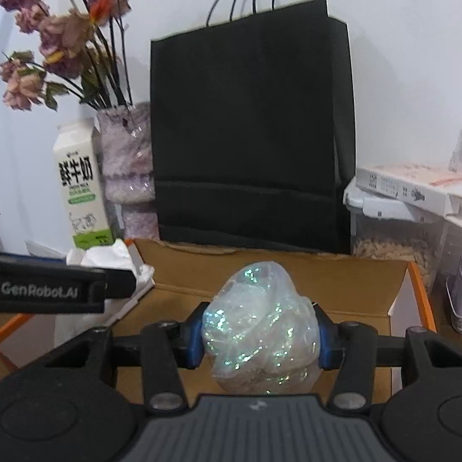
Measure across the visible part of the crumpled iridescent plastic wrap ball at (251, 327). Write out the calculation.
Real span ≈ 4.1 cm
Edges: (201, 328), (318, 326)
Span in the image = sqrt((318 - 201)^2 + (328 - 326)^2) = 117 px
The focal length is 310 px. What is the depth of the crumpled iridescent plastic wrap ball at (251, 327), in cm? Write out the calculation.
Distance = focal length * real span / span in the image = 310 * 4.1 / 117 = 10.9 cm
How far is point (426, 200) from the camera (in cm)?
24.0
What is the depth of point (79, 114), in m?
0.604
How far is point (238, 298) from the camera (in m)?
0.114
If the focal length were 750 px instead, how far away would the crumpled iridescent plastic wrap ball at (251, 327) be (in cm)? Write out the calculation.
Distance = focal length * real span / span in the image = 750 * 4.1 / 117 = 26.3 cm
